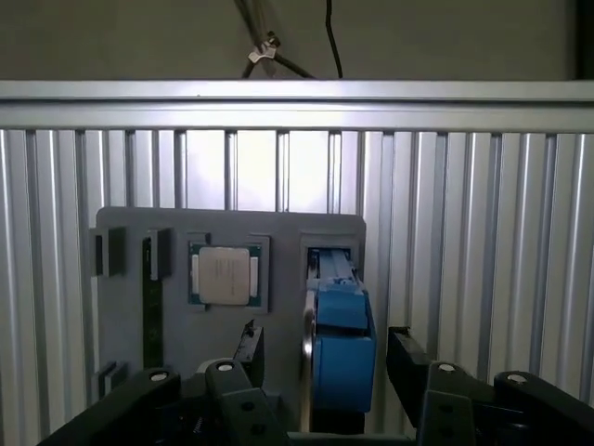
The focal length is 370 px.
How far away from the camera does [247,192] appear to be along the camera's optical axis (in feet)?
0.930

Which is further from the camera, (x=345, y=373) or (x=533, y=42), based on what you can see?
(x=533, y=42)

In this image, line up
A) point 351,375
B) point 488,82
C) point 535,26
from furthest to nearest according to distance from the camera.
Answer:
point 535,26
point 488,82
point 351,375

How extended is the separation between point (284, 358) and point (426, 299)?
11.8cm

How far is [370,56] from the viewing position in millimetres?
1015

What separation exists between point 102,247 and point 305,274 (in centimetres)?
14.9

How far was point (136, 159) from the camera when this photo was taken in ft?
0.935

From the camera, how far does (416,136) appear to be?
0.278m

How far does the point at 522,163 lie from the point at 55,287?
0.378m

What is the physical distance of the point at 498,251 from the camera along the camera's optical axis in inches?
11.06

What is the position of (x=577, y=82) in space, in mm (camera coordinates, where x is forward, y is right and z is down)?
(271, 210, -109)

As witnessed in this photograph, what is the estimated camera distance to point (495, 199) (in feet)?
0.918

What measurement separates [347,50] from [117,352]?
98.2cm

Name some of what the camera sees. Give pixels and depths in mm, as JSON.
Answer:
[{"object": "holder", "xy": [277, 228], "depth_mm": 275}, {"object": "blue bracket", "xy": [343, 310], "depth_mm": 130}, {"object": "square silver chip", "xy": [223, 276], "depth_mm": 267}, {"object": "disk", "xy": [342, 354], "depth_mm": 128}]

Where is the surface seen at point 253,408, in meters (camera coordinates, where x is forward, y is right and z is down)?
(0.090, -0.011, 0.044)

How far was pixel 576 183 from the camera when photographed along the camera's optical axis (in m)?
0.277

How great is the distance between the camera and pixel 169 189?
0.931 ft

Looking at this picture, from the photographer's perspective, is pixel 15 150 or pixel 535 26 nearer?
pixel 15 150
